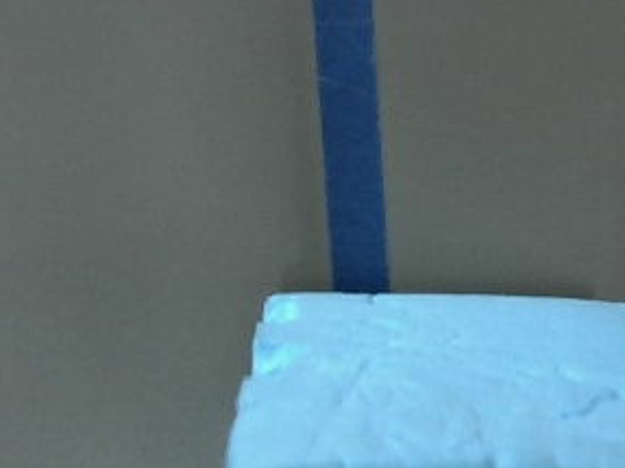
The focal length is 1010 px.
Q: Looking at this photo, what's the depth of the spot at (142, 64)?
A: 6.8 in.
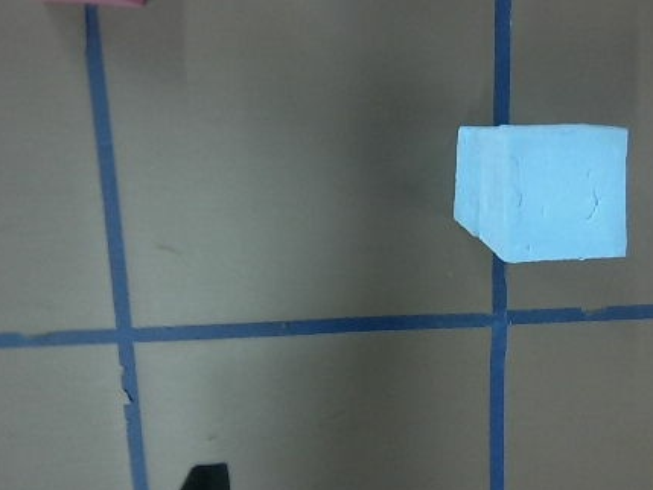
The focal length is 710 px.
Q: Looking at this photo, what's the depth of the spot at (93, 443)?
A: 18.8 in.
